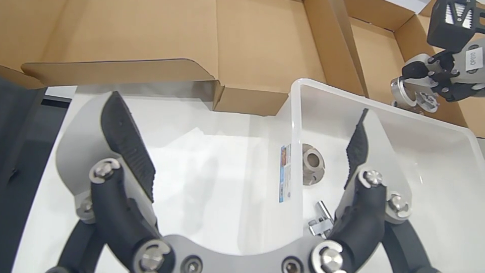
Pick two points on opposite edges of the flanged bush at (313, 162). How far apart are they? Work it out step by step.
Actual size ≈ 5.0 cm
Opposite edges: (313, 146), (314, 184)
Apparent size = √((314 − 313)² + (184 − 146)²) = 38 px
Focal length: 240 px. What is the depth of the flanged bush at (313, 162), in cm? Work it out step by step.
Depth = focal length × actual size / apparent size = 240 × 5.0 / 38 = 31.6 cm
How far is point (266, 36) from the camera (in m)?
0.435
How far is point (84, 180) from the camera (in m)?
0.084
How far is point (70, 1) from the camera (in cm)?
34.3
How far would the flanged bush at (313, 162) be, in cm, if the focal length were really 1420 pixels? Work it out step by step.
Depth = focal length × actual size / apparent size = 1420 × 5.0 / 38 = 186.8 cm
